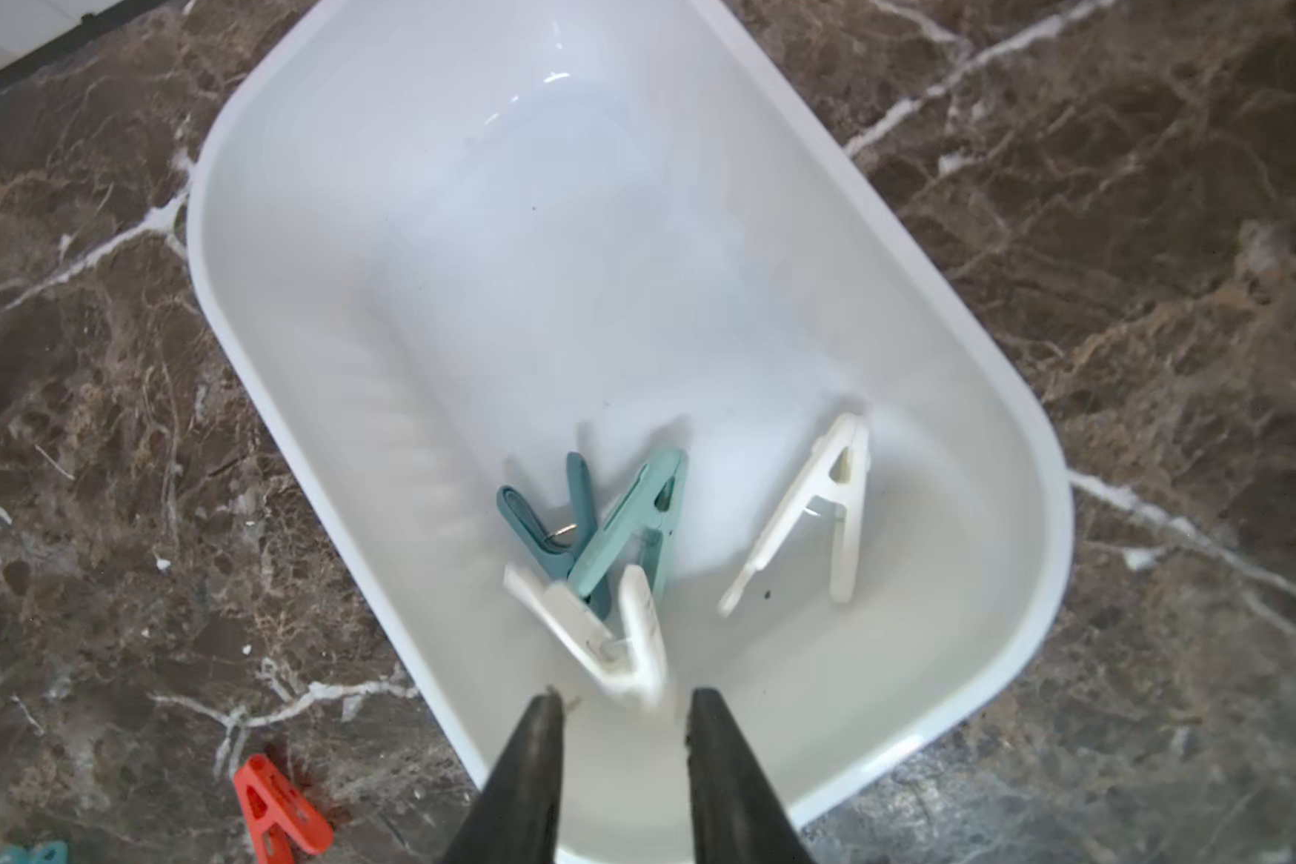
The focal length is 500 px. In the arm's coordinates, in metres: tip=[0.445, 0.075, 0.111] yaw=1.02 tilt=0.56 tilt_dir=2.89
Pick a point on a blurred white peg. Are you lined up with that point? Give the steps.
Blurred white peg: at (602, 639)
Where the gripper would land: (670, 599)
Gap right in the image ≈ -0.022 m
Gap up in the image ≈ -0.010 m
Image right, in the arm's axes = (cos(yaw), sin(yaw)) = (cos(1.02), sin(1.02)) = (0.523, 0.852)
Image up, in the arm's axes = (-sin(yaw), cos(yaw)) = (-0.852, 0.523)
Move = gap right · image right + gap up · image up = -0.022 · (0.523, 0.852) + (-0.010) · (-0.852, 0.523) = (-0.003, -0.024) m
Goal = tip + move = (0.445, 0.075) + (-0.003, -0.024) = (0.442, 0.051) m
Length of the move = √((-0.003)² + (-0.024)²) = 0.024 m
Lined up (within 0.02 m)? 0.024 ≥ 0.02, so no
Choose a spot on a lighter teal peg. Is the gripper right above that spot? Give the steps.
Lighter teal peg: at (635, 525)
Where the gripper would land: (670, 599)
Gap right in the image ≈ -0.013 m
Gap up in the image ≈ 0.026 m
Image right, in the arm's axes = (cos(yaw), sin(yaw)) = (cos(1.02), sin(1.02)) = (0.523, 0.852)
Image up, in the arm's axes = (-sin(yaw), cos(yaw)) = (-0.852, 0.523)
Move = gap right · image right + gap up · image up = -0.013 · (0.523, 0.852) + 0.026 · (-0.852, 0.523) = (-0.029, 0.003) m
Goal = tip + move = (0.445, 0.075) + (-0.029, 0.003) = (0.416, 0.078) m
Length of the move = √((-0.029)² + 0.003²) = 0.029 m
Lined up (within 0.02 m)? 0.029 ≥ 0.02, so no
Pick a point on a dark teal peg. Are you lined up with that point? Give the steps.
Dark teal peg: at (538, 525)
Where the gripper would land: (670, 599)
Gap right in the image ≈ -0.049 m
Gap up in the image ≈ 0.025 m
Image right, in the arm's axes = (cos(yaw), sin(yaw)) = (cos(1.02), sin(1.02)) = (0.523, 0.852)
Image up, in the arm's axes = (-sin(yaw), cos(yaw)) = (-0.852, 0.523)
Move = gap right · image right + gap up · image up = -0.049 · (0.523, 0.852) + 0.025 · (-0.852, 0.523) = (-0.047, -0.029) m
Goal = tip + move = (0.445, 0.075) + (-0.047, -0.029) = (0.398, 0.046) m
Length of the move = √((-0.047)² + (-0.029)²) = 0.055 m
Lined up (within 0.02 m)? 0.055 ≥ 0.02, so no
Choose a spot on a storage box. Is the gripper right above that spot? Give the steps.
Storage box: at (236, 321)
Where the gripper would land: (670, 599)
Gap right in the image ≈ -0.126 m
Gap up in the image ≈ 0.086 m
Image right, in the arm's axes = (cos(yaw), sin(yaw)) = (cos(1.02), sin(1.02)) = (0.523, 0.852)
Image up, in the arm's axes = (-sin(yaw), cos(yaw)) = (-0.852, 0.523)
Move = gap right · image right + gap up · image up = -0.126 · (0.523, 0.852) + 0.086 · (-0.852, 0.523) = (-0.139, -0.062) m
Goal = tip + move = (0.445, 0.075) + (-0.139, -0.062) = (0.306, 0.013) m
Length of the move = √((-0.139)² + (-0.062)²) = 0.152 m
Lined up (within 0.02 m)? 0.152 ≥ 0.02, so no
